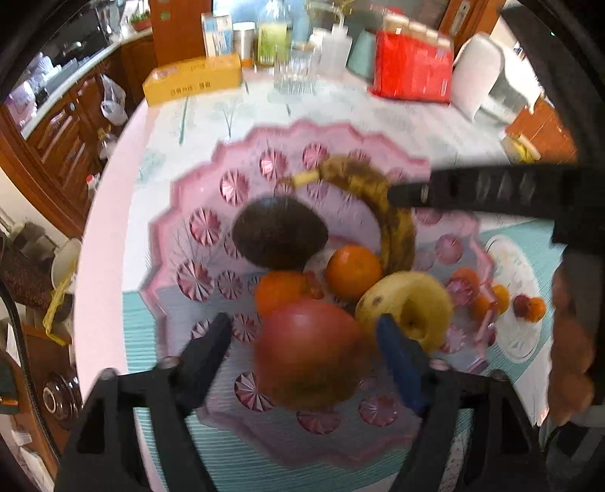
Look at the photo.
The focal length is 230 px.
After a quarter turn to the left, which edge would the yellow pear be closer to, the top or bottom? Answer in JSON. Answer: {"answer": "top"}
With a horizontal ruler's zero at the left edge of the photo, which has the smaller reading, the dark avocado or the yellow pear? Answer in JSON. Answer: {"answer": "the dark avocado"}
To centre the pink scalloped plate near [200, 275], which direction would be counterproductive to pan, left or right? Answer in JSON. Answer: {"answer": "right"}
